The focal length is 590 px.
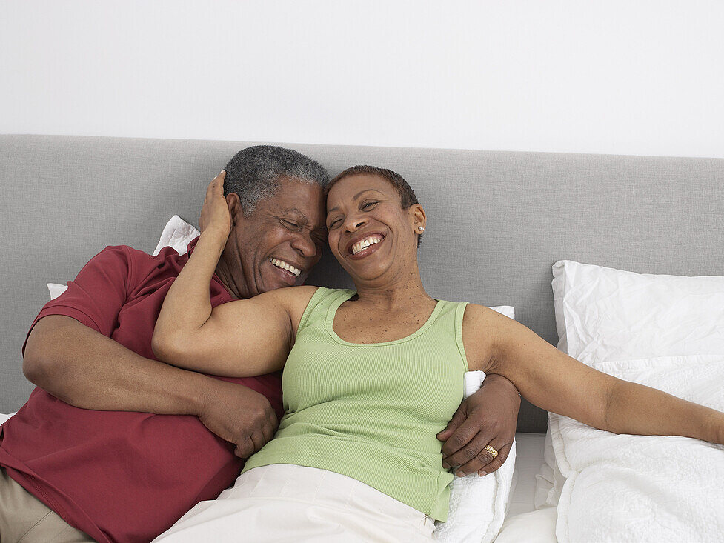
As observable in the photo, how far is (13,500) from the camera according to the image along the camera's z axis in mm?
1139

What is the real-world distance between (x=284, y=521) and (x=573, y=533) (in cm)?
54

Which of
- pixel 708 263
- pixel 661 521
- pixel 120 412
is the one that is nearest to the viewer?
pixel 661 521

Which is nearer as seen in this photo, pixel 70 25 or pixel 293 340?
pixel 293 340

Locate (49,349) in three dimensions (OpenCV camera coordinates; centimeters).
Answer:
(-64, 16, 120)

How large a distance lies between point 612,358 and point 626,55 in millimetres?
884

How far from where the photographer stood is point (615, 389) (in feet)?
4.18

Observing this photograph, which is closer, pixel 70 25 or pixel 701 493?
pixel 701 493

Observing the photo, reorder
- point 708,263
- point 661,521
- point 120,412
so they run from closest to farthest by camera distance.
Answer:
point 661,521 → point 120,412 → point 708,263

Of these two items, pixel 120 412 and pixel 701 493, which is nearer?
pixel 701 493

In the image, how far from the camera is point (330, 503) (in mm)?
1094

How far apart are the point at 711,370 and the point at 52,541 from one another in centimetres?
142

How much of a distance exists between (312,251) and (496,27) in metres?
0.86

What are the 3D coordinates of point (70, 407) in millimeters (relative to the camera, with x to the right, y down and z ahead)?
(-609, 285, 1228)

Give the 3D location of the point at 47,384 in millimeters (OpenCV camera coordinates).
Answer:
(-650, 234, 1213)

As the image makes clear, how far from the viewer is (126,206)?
1.74m

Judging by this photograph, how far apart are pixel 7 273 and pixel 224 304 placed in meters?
0.85

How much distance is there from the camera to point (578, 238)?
1620 millimetres

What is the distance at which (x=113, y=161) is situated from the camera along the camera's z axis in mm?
1720

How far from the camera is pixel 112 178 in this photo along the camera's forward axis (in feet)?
5.66

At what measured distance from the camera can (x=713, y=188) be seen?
5.20ft

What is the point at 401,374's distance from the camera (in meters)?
1.25

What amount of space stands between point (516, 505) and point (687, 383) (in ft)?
1.56
